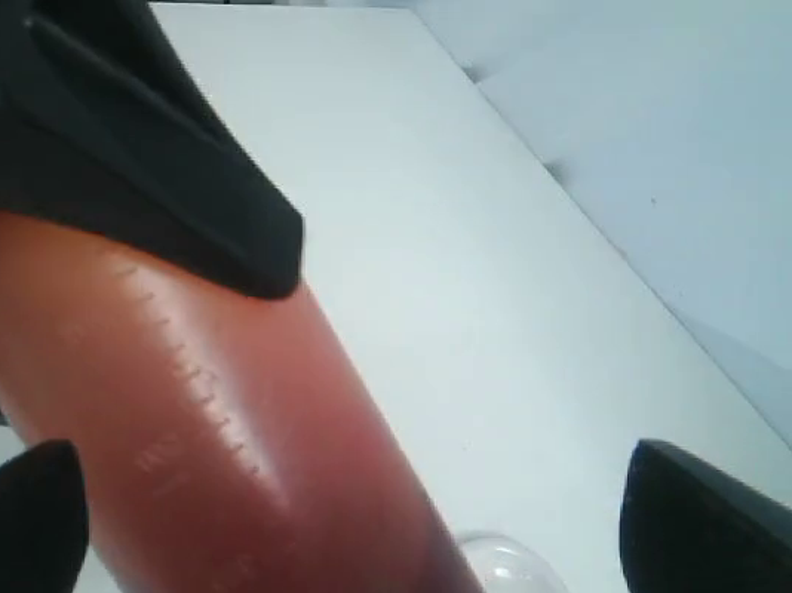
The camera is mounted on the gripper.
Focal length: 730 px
[INFO] the bottle side relative to gripper (left/right): left
